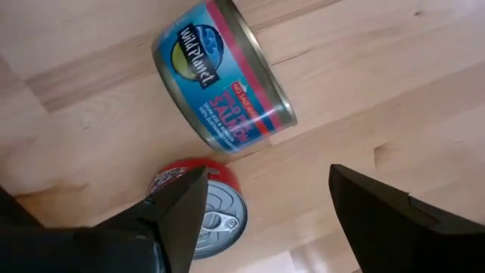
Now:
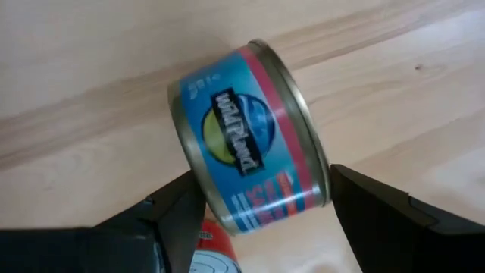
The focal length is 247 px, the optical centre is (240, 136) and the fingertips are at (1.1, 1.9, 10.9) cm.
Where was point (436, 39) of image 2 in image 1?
out of view
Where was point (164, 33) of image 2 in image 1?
out of view
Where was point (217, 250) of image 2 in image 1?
[223, 181]
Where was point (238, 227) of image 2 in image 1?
[222, 147]
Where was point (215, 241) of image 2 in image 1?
[220, 175]
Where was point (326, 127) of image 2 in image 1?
[323, 76]
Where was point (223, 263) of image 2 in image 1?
[229, 194]
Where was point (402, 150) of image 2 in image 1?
[404, 101]
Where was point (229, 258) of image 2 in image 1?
[233, 188]
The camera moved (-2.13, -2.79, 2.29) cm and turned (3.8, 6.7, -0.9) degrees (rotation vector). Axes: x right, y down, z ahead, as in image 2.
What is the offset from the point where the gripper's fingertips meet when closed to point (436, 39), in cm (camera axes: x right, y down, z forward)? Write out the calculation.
Same point in image 1: out of view, so can't triangulate
Depth by eye: about 18.8 cm
Right of the camera: about 15.1 cm
Down from the camera: about -7.5 cm
Offset = (right, down, depth) - fingertips = (15.1, -7.5, 18.8) - (1.1, 1.9, 10.9) = (14.0, -9.4, 7.9) cm
Would the fingertips close on that exact spot? no
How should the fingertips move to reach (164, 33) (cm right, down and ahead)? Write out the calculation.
Same point in image 1: out of view, so can't triangulate
Depth by eye: about 13.5 cm
Right of the camera = (x - centre x) * depth / focal length = (164 - 240) * 13.5 / 247 = -4.2 cm
Down from the camera = (y - centre y) * depth / focal length = (33 - 136) * 13.5 / 247 = -5.6 cm
Offset = (right, down, depth) - fingertips = (-4.2, -5.6, 13.5) - (1.1, 1.9, 10.9) = (-5.3, -7.5, 2.6) cm
Would the fingertips close on that exact spot? no
